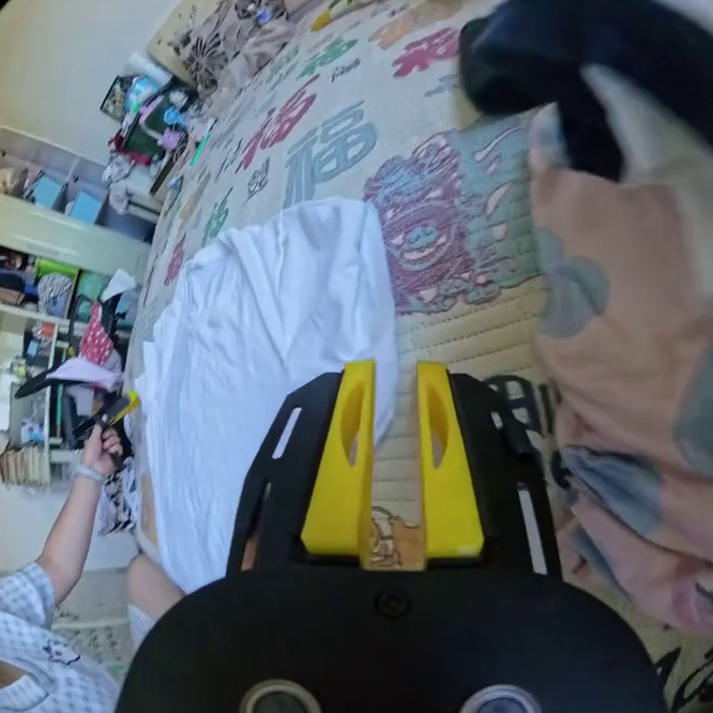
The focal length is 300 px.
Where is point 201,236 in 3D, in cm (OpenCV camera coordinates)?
(-29.7, -22.7, 51.6)

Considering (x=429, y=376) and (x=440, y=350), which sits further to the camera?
(x=440, y=350)

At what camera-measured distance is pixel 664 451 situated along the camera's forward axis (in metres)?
0.057

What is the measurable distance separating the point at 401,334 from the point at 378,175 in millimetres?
152

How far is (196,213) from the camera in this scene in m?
0.604

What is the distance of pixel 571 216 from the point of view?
0.107 meters

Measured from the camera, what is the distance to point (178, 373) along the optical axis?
436 mm

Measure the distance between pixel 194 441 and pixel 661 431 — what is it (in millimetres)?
443

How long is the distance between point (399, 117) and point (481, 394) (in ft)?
0.950

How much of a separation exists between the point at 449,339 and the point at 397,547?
134mm

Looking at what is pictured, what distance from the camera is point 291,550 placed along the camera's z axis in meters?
0.058

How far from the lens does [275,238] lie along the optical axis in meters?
0.301

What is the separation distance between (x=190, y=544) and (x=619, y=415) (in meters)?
0.521

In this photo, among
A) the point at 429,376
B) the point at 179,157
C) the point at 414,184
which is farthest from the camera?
the point at 179,157

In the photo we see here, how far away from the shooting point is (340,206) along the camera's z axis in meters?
0.251

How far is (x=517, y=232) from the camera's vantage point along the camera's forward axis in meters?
0.157

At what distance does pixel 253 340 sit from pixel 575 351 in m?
0.276

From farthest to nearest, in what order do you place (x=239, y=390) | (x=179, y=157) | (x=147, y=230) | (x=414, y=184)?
(x=147, y=230), (x=179, y=157), (x=239, y=390), (x=414, y=184)

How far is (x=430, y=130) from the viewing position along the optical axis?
0.216 meters

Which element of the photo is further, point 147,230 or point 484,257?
point 147,230

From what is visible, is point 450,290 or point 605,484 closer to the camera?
point 605,484

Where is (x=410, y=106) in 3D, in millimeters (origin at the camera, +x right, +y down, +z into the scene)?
(44, -249, 239)

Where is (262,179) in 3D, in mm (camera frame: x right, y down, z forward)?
(-141, -254, 390)
